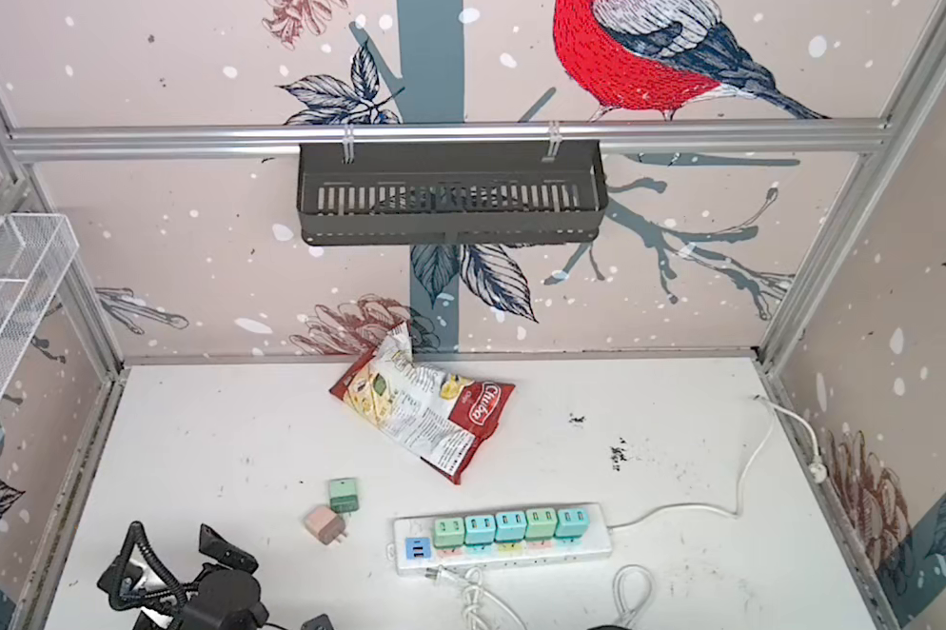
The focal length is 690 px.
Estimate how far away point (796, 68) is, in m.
0.899
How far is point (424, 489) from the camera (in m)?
1.062
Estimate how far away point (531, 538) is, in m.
0.951
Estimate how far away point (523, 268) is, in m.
1.150
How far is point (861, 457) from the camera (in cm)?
102.7
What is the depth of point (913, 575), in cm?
92.8
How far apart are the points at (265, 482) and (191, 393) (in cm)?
25.7
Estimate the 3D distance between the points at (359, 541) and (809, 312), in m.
0.844
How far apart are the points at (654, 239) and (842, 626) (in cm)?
62.1
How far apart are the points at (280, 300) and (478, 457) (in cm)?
43.5
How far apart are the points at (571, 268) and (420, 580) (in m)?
0.572
